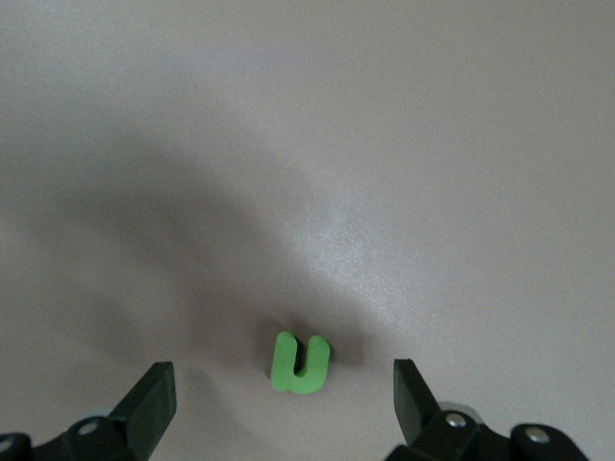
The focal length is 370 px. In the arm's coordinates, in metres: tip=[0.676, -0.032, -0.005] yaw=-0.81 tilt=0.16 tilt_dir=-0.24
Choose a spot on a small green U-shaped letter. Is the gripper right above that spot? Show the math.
Small green U-shaped letter: at (285, 364)
Going straight down, the gripper lands at: (285, 367)
Gap right in the image ≈ 0.000 m
Gap up in the image ≈ 0.003 m
Image right, in the arm's axes = (cos(yaw), sin(yaw)) = (cos(-0.81), sin(-0.81)) = (0.689, -0.724)
Image up, in the arm's axes = (-sin(yaw), cos(yaw)) = (0.724, 0.689)
Move = gap right * image right + gap up * image up = 0.000 * (0.689, -0.724) + 0.003 * (0.724, 0.689) = (0.002, 0.002) m
New position = tip + move = (0.676, -0.032) + (0.002, 0.002) = (0.678, -0.030) m
Distance to move = sqrt(0.002^2 + 0.002^2) = 0.003 m
Lined up (within 0.02 m)? 0.003 < 0.02, so yes
